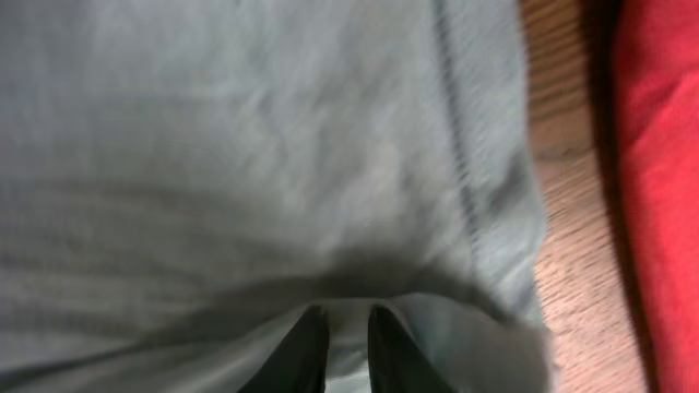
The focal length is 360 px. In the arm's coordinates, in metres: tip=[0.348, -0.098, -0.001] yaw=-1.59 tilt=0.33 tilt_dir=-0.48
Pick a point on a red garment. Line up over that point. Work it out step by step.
Red garment: pixel (656, 64)
Where the gripper would land: (342, 315)
Offset right in the image ≈ 0.079 m
Offset up in the image ≈ 0.069 m
Image right, in the arm's axes = (cos(yaw), sin(yaw)) = (cos(-1.59), sin(-1.59)) = (-0.019, -1.000)
Image up, in the arm's axes = (-sin(yaw), cos(yaw)) = (1.000, -0.019)
Move = offset right × image right + offset up × image up = 0.079 × (-0.019, -1.000) + 0.069 × (1.000, -0.019) = (0.067, -0.080) m
Goal = tip + move = (0.348, -0.098) + (0.067, -0.080) = (0.415, -0.178) m
Distance to move = √(0.067² + (-0.080)²) = 0.104 m
Lined up before the move (within 0.02 m)? 0.104 ≥ 0.02, so no
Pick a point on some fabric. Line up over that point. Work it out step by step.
Fabric: pixel (265, 164)
Where the gripper would land: (342, 315)
Offset right in the image ≈ -0.021 m
Offset up in the image ≈ 0.043 m
Image right, in the arm's axes = (cos(yaw), sin(yaw)) = (cos(-1.59), sin(-1.59)) = (-0.019, -1.000)
Image up, in the arm's axes = (-sin(yaw), cos(yaw)) = (1.000, -0.019)
Move = offset right × image right + offset up × image up = -0.021 × (-0.019, -1.000) + 0.043 × (1.000, -0.019) = (0.043, 0.020) m
Goal = tip + move = (0.348, -0.098) + (0.043, 0.020) = (0.391, -0.078) m
Distance to move = √(0.043² + 0.020²) = 0.047 m
Lined up before the move (within 0.02 m)? 0.047 ≥ 0.02, so no
